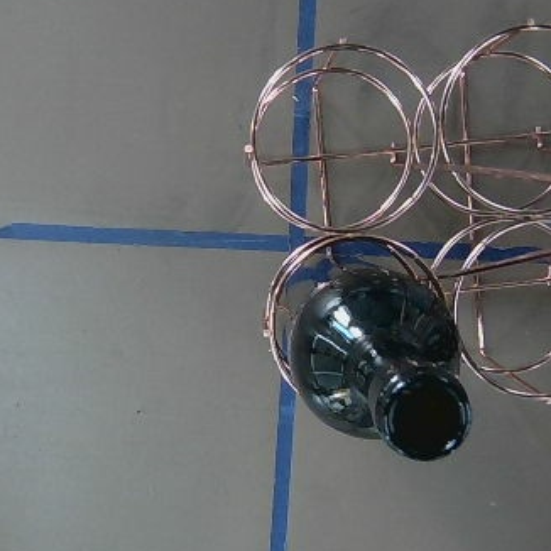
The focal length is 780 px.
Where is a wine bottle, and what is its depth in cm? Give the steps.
Position in the image: (374, 340)
Opposite edges: (358, 435), (417, 283)
Size in the image = sqrt((417 - 358)^2 + (435 - 283)^2) = 163 px
True size ≈ 6.9 cm
Depth = focal length * true size / size in the image = 780 * 6.9 / 163 = 33.0 cm
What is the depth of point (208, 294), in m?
0.482
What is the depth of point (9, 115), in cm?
46.9
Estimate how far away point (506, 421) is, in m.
0.491
